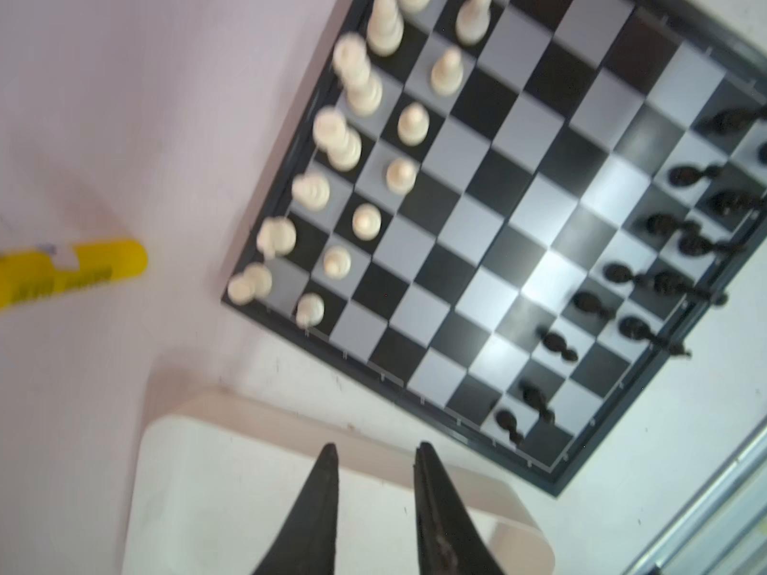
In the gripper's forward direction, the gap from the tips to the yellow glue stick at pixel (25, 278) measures 7.1 cm.
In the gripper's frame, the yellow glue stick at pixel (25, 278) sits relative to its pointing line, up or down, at 2.4 cm up.
